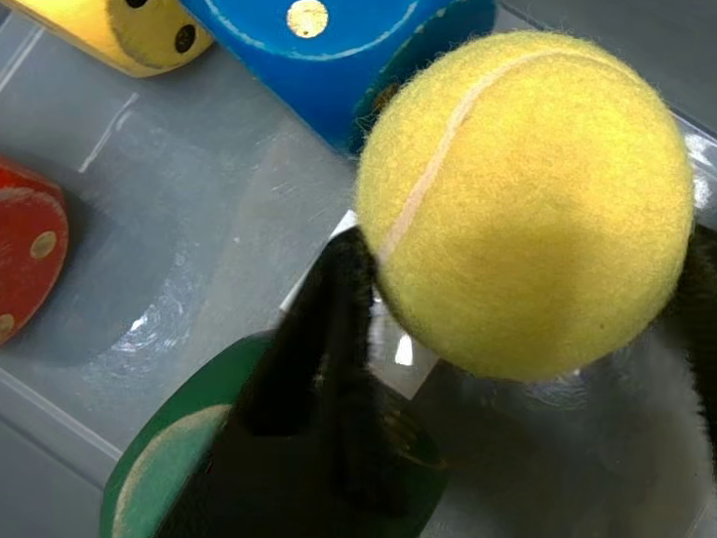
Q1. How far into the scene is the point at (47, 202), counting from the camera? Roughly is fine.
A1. I'd estimate 16 centimeters.

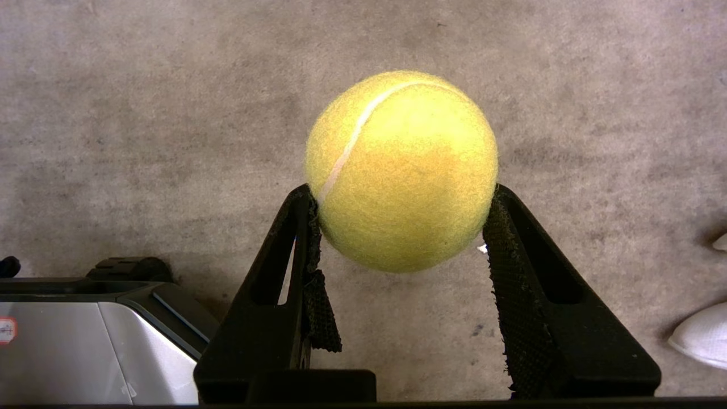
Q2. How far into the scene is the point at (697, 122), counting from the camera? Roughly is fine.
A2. I'd estimate 54 centimeters.

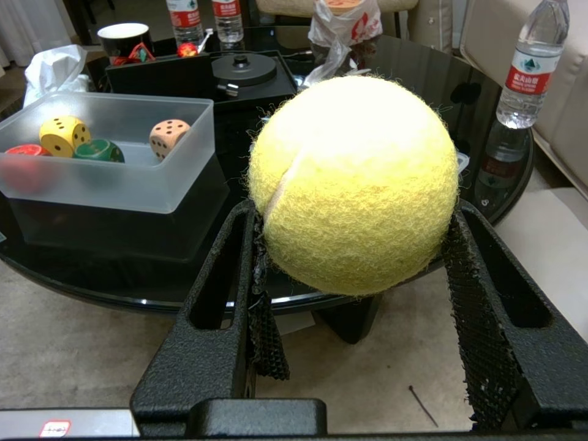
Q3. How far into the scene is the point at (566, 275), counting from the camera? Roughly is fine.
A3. I'd estimate 75 centimeters.

